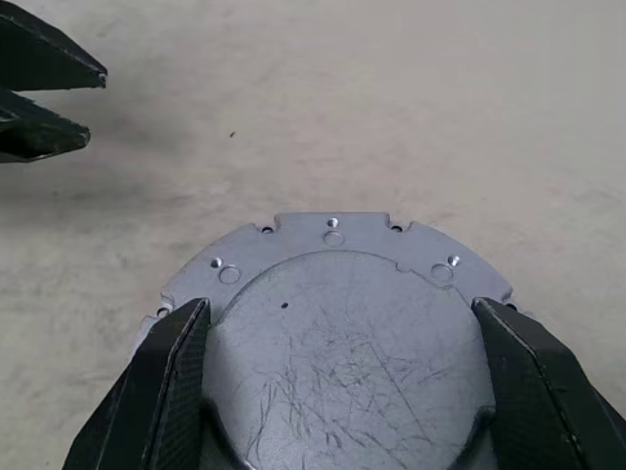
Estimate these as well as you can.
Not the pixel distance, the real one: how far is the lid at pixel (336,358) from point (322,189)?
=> ~3.0 in.
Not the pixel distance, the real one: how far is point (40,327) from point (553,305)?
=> ~5.3 in.
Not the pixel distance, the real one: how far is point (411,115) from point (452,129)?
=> ~0.6 in.
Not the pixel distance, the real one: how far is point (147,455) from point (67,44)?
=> ~4.8 in.
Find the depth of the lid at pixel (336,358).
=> ~3.9 in.
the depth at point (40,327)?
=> ~5.0 in.
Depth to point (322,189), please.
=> ~6.4 in.
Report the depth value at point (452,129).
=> ~7.1 in.
